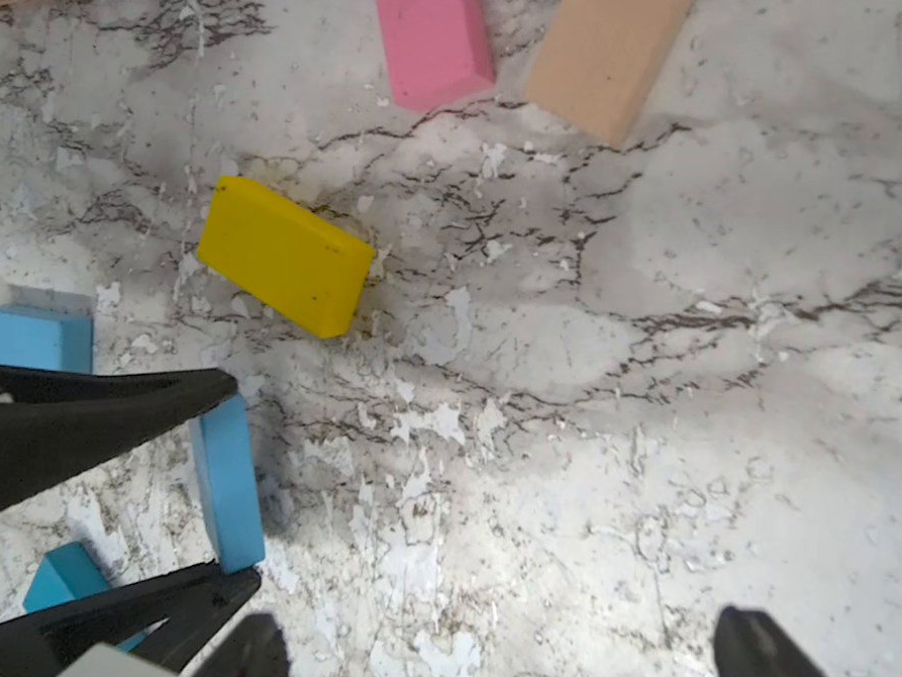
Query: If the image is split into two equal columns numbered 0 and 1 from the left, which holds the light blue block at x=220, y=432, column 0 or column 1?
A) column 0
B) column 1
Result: A
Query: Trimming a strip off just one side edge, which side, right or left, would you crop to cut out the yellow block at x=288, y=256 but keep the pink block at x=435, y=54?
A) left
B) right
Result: A
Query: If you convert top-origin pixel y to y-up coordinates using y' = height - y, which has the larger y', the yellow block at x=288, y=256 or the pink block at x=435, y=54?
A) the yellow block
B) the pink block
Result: B
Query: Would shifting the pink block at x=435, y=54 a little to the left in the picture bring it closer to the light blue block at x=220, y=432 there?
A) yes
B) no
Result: A
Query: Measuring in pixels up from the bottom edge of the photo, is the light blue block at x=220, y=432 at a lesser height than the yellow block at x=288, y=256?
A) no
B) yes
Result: B
